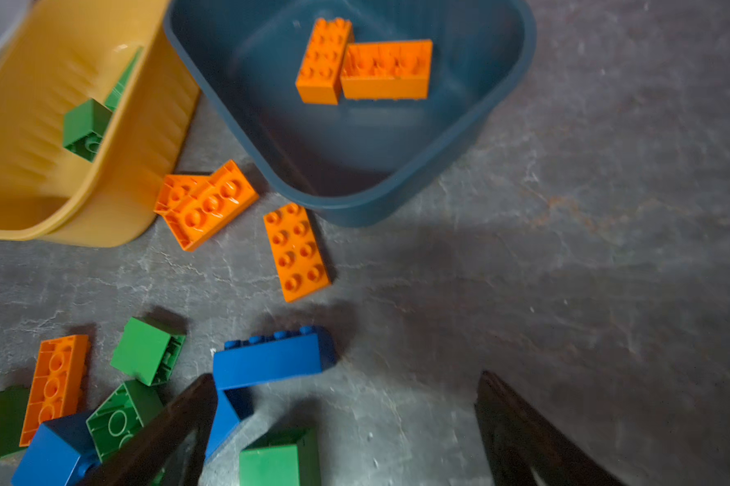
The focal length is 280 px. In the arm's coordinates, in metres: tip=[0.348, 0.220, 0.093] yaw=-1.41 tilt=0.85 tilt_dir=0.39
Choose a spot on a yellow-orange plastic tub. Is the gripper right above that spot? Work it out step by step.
Yellow-orange plastic tub: at (29, 192)
Where the gripper would land: (373, 369)
Gap right in the image ≈ -0.314 m
Gap up in the image ≈ 0.139 m
Image right, in the arm's axes = (cos(yaw), sin(yaw)) = (cos(-1.41), sin(-1.41)) = (0.160, -0.987)
Image up, in the arm's axes = (-sin(yaw), cos(yaw)) = (0.987, 0.160)
Move = gap right × image right + gap up × image up = -0.314 × (0.160, -0.987) + 0.139 × (0.987, 0.160) = (0.087, 0.332) m
Goal = tip + move = (0.348, 0.220) + (0.087, 0.332) = (0.435, 0.552) m
Distance to move = √(0.087² + 0.332²) = 0.343 m
Lined up (within 0.02 m)? 0.343 ≥ 0.02, so no
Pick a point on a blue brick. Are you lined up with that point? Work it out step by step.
Blue brick: at (59, 459)
Where the gripper would land: (373, 369)
Gap right in the image ≈ -0.180 m
Gap up in the image ≈ -0.045 m
Image right, in the arm's axes = (cos(yaw), sin(yaw)) = (cos(-1.41), sin(-1.41)) = (0.160, -0.987)
Image up, in the arm's axes = (-sin(yaw), cos(yaw)) = (0.987, 0.160)
Move = gap right × image right + gap up × image up = -0.180 × (0.160, -0.987) + (-0.045) × (0.987, 0.160) = (-0.073, 0.170) m
Goal = tip + move = (0.348, 0.220) + (-0.073, 0.170) = (0.275, 0.390) m
Distance to move = √((-0.073)² + 0.170²) = 0.185 m
Lined up (within 0.02 m)? 0.185 ≥ 0.02, so no
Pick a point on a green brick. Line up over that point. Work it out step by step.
Green brick: at (146, 352)
Where the gripper would land: (373, 369)
Gap right in the image ≈ -0.150 m
Gap up in the image ≈ 0.009 m
Image right, in the arm's axes = (cos(yaw), sin(yaw)) = (cos(-1.41), sin(-1.41)) = (0.160, -0.987)
Image up, in the arm's axes = (-sin(yaw), cos(yaw)) = (0.987, 0.160)
Move = gap right × image right + gap up × image up = -0.150 × (0.160, -0.987) + 0.009 × (0.987, 0.160) = (-0.015, 0.149) m
Goal = tip + move = (0.348, 0.220) + (-0.015, 0.149) = (0.333, 0.369) m
Distance to move = √((-0.015)² + 0.149²) = 0.150 m
Lined up before the move (within 0.02 m)? 0.150 ≥ 0.02, so no
